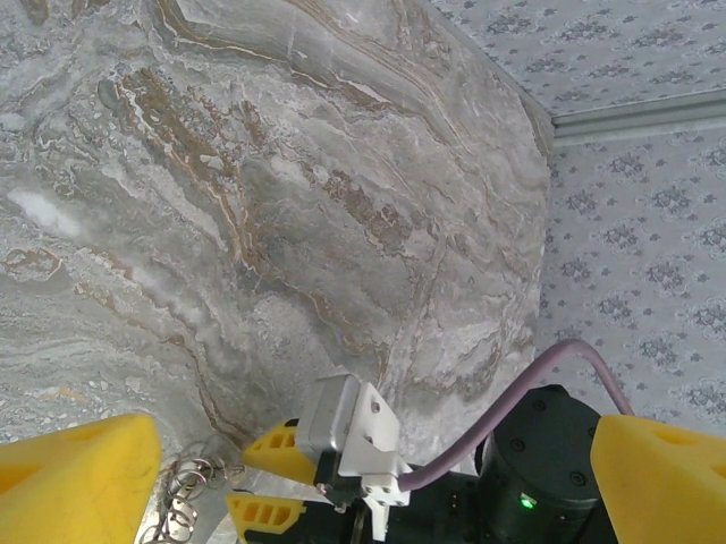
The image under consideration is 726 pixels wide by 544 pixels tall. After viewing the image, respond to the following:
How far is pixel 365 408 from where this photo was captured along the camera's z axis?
0.225 m

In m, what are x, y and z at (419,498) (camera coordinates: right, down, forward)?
(0.029, 0.128, 0.252)

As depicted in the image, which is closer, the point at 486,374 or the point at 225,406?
the point at 225,406

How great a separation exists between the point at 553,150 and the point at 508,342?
1.234 ft

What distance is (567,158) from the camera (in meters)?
0.778

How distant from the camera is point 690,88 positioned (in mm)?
620

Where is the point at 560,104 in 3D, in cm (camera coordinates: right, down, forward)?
(31.0, -27.0, 71.1)

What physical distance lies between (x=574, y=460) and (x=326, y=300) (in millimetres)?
222

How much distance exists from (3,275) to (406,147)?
0.331 m

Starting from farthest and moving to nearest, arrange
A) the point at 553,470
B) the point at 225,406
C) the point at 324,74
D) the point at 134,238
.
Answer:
the point at 324,74, the point at 225,406, the point at 134,238, the point at 553,470

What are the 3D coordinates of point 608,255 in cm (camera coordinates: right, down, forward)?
(39.4, -2.8, 72.6)

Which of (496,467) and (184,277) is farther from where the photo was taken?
(184,277)

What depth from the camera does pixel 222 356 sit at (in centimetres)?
29.9

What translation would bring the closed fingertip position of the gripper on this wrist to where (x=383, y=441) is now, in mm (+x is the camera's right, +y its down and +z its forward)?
(7, 53, 138)

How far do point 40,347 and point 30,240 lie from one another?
0.054m

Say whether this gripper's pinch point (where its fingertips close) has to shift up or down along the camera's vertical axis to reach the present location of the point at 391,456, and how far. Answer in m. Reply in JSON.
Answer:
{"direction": "down", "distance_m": 0.048}

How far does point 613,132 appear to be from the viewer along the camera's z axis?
28.42 inches

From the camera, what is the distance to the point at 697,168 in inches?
25.72

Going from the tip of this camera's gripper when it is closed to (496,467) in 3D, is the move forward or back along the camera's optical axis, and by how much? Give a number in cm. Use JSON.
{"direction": "forward", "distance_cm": 11.0}

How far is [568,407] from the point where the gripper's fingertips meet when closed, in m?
0.158

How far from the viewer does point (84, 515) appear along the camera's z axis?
0.237 feet

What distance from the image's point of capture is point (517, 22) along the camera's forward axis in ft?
1.636

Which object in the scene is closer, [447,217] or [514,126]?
[447,217]

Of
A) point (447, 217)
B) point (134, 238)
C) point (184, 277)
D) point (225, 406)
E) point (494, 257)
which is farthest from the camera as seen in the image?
point (494, 257)

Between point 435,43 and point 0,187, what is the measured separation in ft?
1.315

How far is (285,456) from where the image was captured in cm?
28.2

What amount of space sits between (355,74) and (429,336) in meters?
0.272
